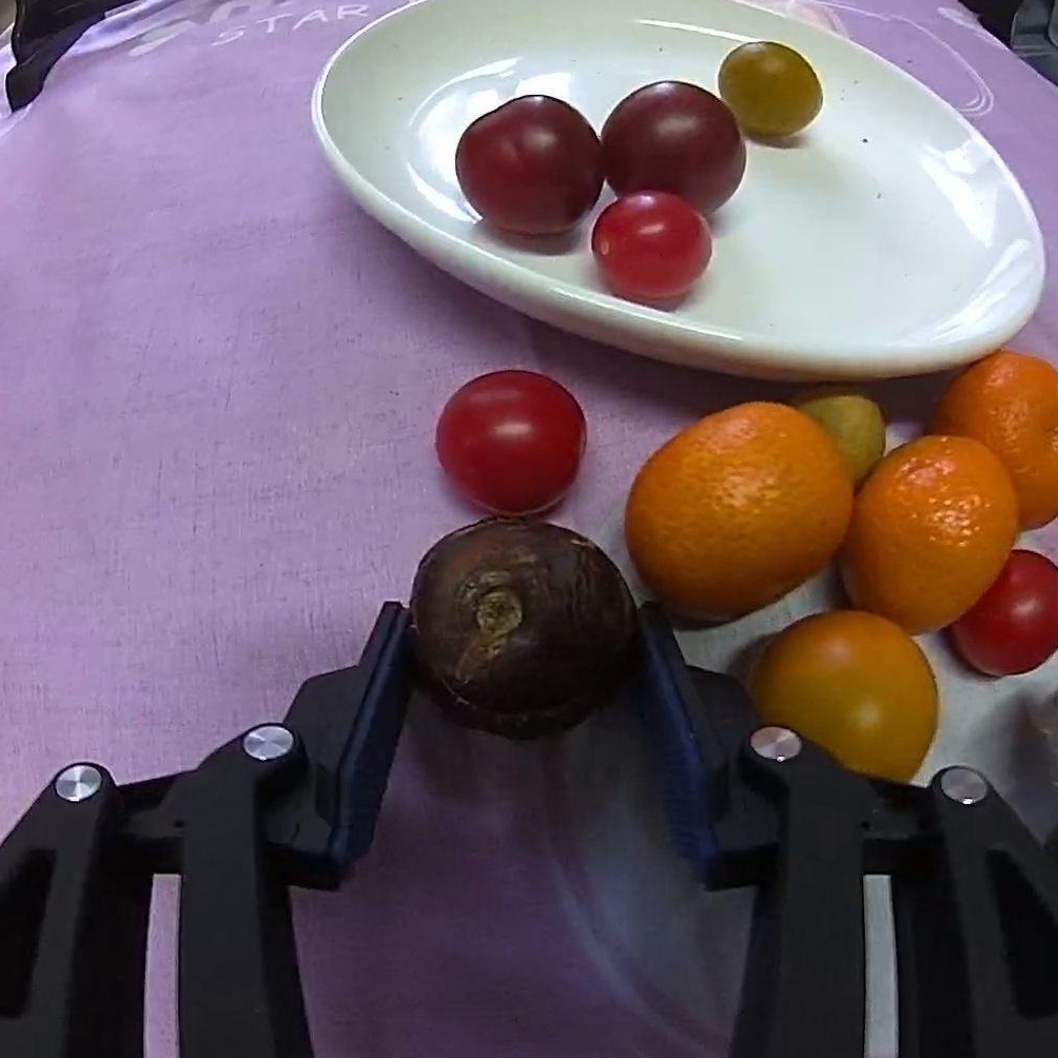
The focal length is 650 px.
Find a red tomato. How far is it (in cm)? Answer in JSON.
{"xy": [511, 441], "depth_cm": 12.4}
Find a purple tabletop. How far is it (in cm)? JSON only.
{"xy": [56, 402], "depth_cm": 15.4}
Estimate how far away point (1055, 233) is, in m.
0.21
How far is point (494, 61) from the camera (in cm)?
23.6
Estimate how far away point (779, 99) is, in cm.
20.0
